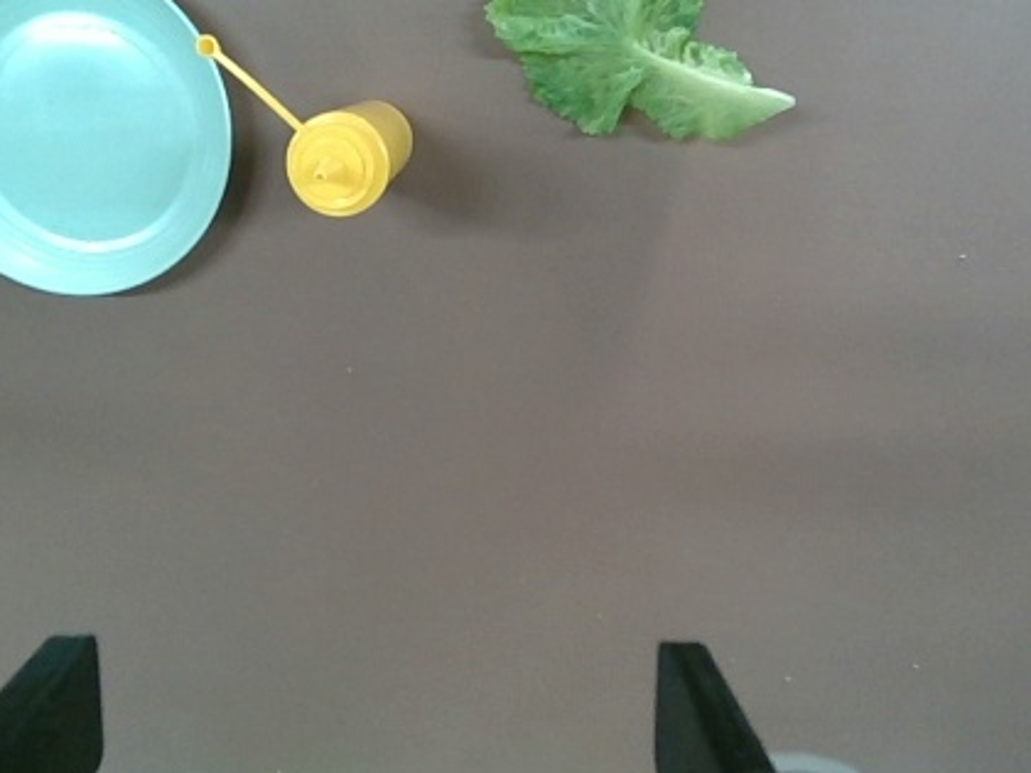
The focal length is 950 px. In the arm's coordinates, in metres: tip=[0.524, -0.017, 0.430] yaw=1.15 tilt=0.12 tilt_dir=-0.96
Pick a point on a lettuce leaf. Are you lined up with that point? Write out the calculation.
Lettuce leaf: pixel (600, 6)
Spot straight below the gripper: (470, 259)
Error right in the image ≈ 0.073 m
Error up in the image ≈ 0.147 m
Image right, in the arm's axes = (cos(yaw), sin(yaw)) = (cos(1.15), sin(1.15)) = (0.408, 0.913)
Image up, in the arm's axes = (-sin(yaw), cos(yaw)) = (-0.913, 0.408)
Move = error right * image right + error up * image up = 0.073 * (0.408, 0.913) + 0.147 * (-0.913, 0.408) = (-0.104, 0.127) m
Target = tip + move = (0.524, -0.017) + (-0.104, 0.127) = (0.420, 0.110) m
Distance to move = sqrt((-0.104)^2 + 0.127^2) = 0.164 m
Lined up (within 0.02 m)? 0.164 >= 0.02, so no
